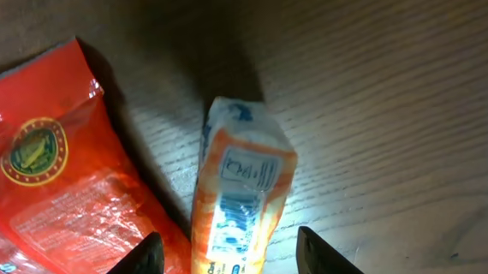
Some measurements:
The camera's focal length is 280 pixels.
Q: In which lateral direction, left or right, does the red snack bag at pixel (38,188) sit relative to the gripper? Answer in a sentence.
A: That's left.
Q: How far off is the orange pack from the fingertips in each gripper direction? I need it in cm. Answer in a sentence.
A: The fingertips need to go 0.5 cm to the right, 2.1 cm up and 0.4 cm forward.
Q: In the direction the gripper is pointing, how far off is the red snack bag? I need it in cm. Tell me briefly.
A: 2.3 cm forward.
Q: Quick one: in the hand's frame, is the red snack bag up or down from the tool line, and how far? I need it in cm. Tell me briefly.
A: Approximately 1.1 cm up.
